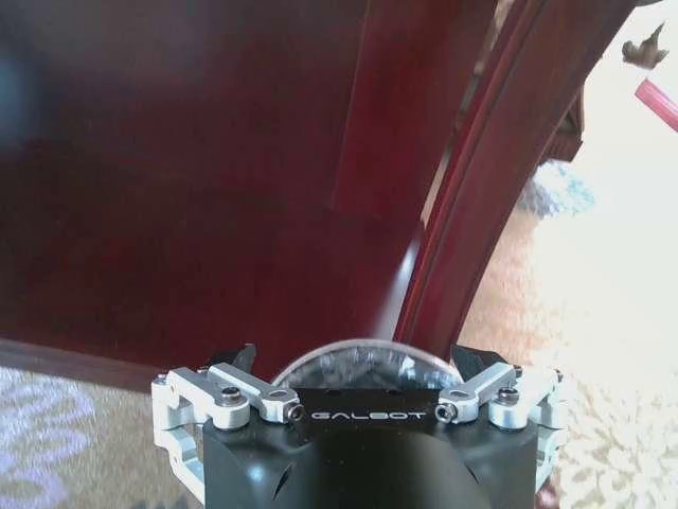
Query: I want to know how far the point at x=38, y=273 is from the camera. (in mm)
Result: 667 mm
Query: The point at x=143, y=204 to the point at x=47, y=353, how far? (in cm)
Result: 33.3 cm
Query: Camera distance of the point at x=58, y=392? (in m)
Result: 0.595 m
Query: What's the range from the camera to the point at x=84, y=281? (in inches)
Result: 26.1 in
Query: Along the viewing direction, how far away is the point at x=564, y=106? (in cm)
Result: 33.0 cm
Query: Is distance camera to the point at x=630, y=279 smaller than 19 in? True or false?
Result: False
